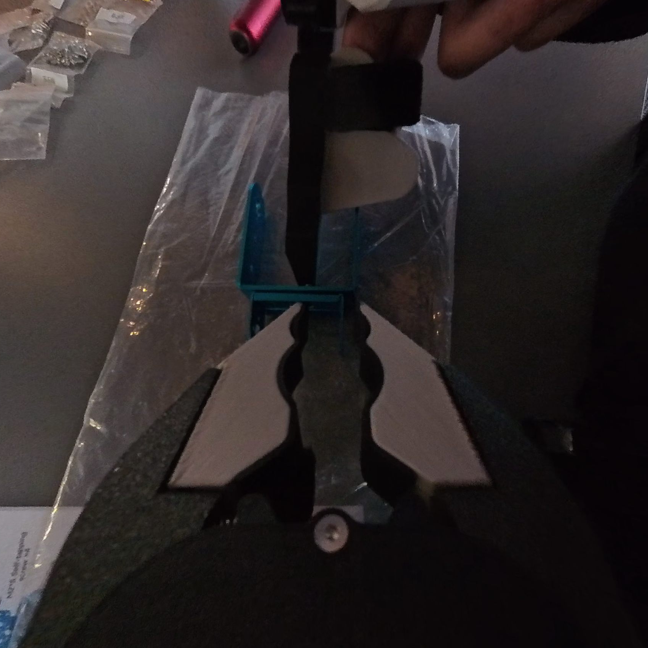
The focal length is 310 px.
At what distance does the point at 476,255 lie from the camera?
16.6cm

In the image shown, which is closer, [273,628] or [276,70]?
[273,628]

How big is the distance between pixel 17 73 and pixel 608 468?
431mm

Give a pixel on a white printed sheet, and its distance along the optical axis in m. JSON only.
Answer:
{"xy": [2, 562], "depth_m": 0.142}

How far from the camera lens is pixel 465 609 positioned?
4.1cm

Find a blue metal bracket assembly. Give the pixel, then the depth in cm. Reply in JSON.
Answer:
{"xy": [257, 238], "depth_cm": 16.8}

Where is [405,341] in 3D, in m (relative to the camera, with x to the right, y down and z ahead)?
(0.029, 0.006, 0.105)

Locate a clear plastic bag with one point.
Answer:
(207, 206)

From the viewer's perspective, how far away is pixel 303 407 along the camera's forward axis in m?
0.15

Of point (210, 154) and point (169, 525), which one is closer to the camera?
point (169, 525)

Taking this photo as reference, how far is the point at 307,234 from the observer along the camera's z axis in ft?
0.48

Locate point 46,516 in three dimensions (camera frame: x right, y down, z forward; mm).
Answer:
(-129, 90, 146)

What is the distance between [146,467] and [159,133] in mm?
221

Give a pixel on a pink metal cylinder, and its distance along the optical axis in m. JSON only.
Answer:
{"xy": [257, 16], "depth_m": 0.213}

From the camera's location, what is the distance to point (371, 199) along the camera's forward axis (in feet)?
0.47

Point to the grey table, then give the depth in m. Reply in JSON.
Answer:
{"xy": [69, 265], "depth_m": 0.185}

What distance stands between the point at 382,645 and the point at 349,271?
0.15 m

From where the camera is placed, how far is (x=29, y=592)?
0.14 m

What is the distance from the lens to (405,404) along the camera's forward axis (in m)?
0.08

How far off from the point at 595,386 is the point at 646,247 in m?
0.07

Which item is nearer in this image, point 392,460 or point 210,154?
point 392,460

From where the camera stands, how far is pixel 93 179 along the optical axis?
20.2cm
